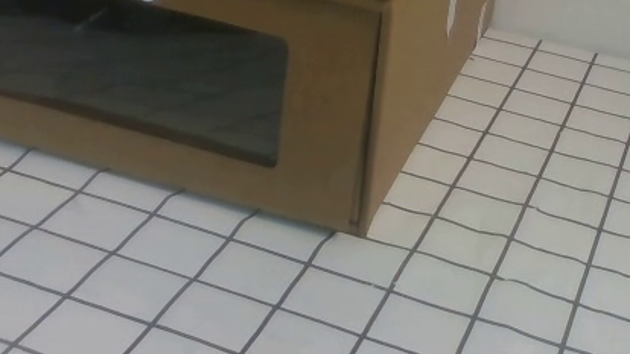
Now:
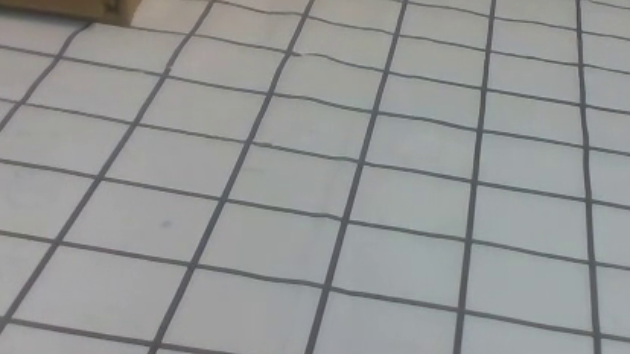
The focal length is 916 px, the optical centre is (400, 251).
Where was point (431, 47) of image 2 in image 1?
[619, 282]
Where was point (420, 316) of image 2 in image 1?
out of view
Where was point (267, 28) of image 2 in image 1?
[477, 248]
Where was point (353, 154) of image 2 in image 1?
out of view
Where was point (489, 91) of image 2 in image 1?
out of view
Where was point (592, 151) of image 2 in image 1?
out of view
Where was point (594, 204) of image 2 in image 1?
out of view
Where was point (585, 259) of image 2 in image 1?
out of view
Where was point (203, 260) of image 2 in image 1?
out of view
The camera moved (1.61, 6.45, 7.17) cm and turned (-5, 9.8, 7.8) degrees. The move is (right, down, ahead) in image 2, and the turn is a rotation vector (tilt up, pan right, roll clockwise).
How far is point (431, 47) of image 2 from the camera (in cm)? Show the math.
Match in image 1: (619, 282)
Lens distortion: small
Without the rotation = (619, 282) rotated by (5, -9.8, -7.8) degrees = (456, 183)
Shift in y = 183 - 47 = 136 px
Pixels from centre = 183 - 251 = -68 px
Depth = (focal length * move down - pixels from centre * move ahead) / shift = (916 * 6.45 - (-68) * 7.17) / 136 = (5908.2 - (-487.56)) / 136 = 6395.76 / 136 = 47.0 cm
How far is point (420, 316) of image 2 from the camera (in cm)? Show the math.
Match in image 1: out of view, so can't triangulate
Depth by eye ≈ 31.8 cm
